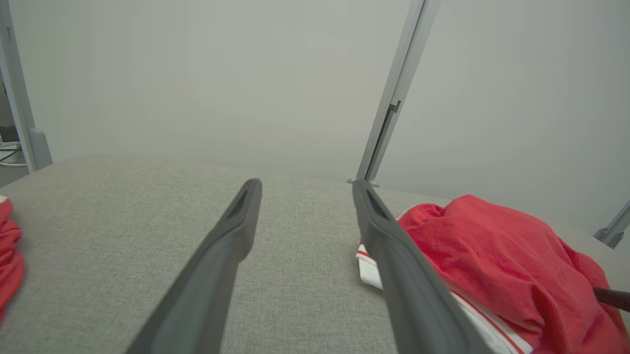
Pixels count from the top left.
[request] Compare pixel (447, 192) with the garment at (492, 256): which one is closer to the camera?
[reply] The garment at (492, 256).
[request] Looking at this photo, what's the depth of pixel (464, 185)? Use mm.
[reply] 804 mm.
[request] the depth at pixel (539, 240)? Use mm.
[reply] 262 mm.
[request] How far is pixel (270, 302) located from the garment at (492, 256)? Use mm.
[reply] 205 mm.
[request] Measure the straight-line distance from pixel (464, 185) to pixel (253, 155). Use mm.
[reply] 699 mm.
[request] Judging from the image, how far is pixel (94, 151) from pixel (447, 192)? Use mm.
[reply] 1134 mm.
